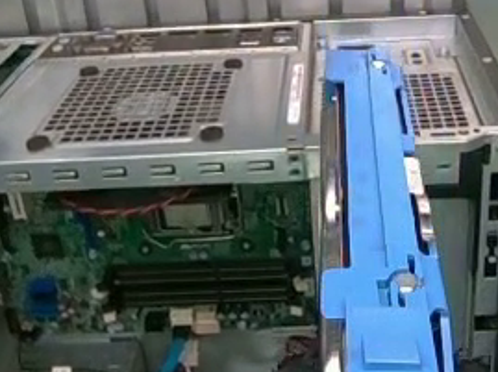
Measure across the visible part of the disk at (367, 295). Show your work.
True span ~ 2.7 cm
Endpoints: (318, 303), (444, 285)
Span in the image = sqrt((444 - 318)**2 + (303 - 285)**2) = 127 px
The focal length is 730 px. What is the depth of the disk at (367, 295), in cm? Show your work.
Distance from the camera = focal length * true span / span in the image = 730 * 2.7 / 127 = 15.5 cm
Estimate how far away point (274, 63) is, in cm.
41.0
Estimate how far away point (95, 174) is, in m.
0.33
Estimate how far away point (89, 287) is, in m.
0.55
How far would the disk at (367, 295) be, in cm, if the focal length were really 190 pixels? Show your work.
Distance from the camera = focal length * true span / span in the image = 190 * 2.7 / 127 = 4.0 cm
